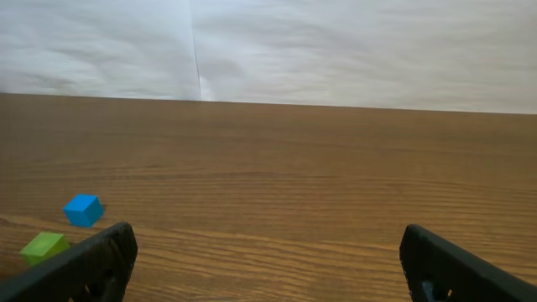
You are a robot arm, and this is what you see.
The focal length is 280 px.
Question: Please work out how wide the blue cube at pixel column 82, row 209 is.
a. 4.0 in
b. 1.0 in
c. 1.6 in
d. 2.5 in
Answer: c. 1.6 in

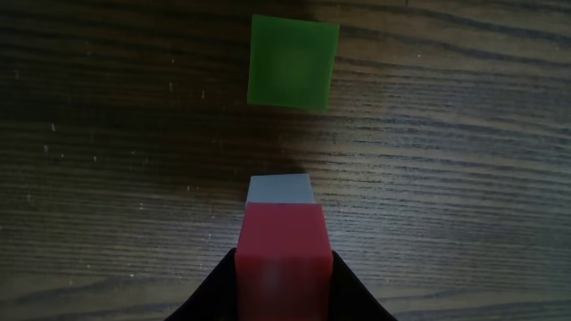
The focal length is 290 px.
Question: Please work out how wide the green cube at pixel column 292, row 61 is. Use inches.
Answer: 1.0 in

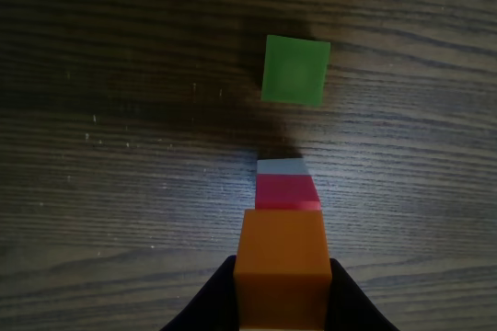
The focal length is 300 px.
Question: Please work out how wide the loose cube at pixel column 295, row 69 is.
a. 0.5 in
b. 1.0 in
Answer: b. 1.0 in

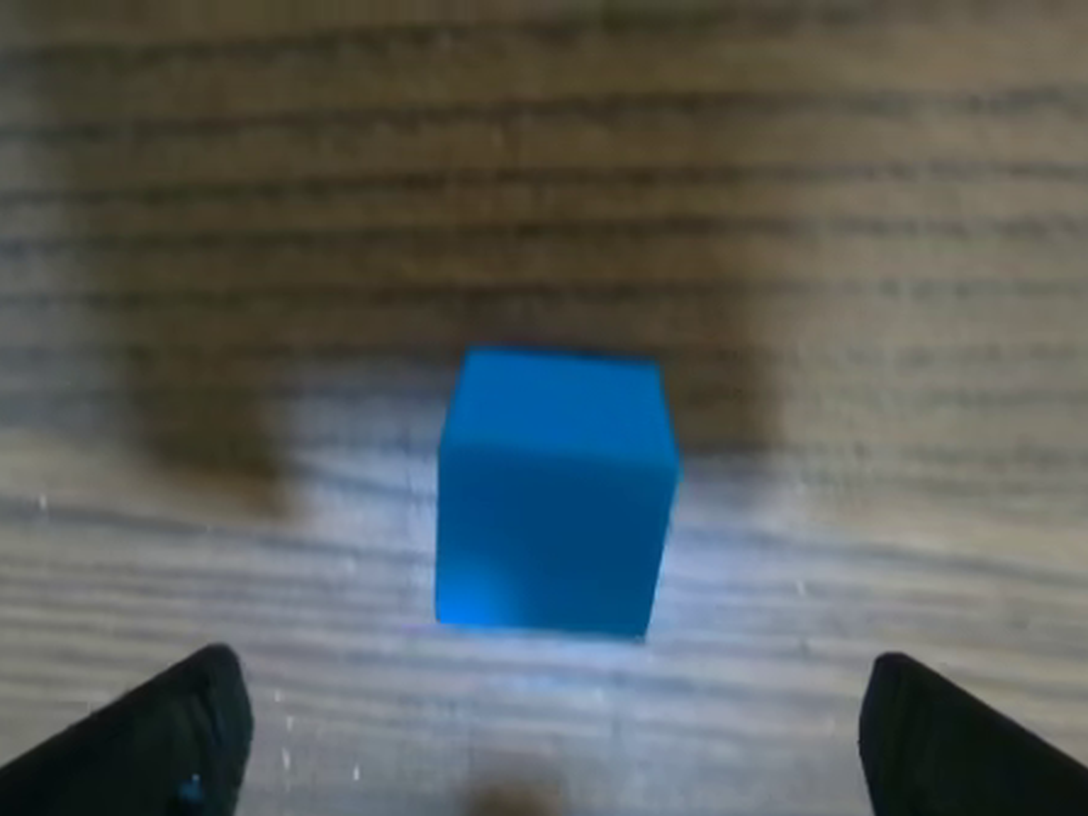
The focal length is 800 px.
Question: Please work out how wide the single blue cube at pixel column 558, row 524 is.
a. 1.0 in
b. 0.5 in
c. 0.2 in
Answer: a. 1.0 in

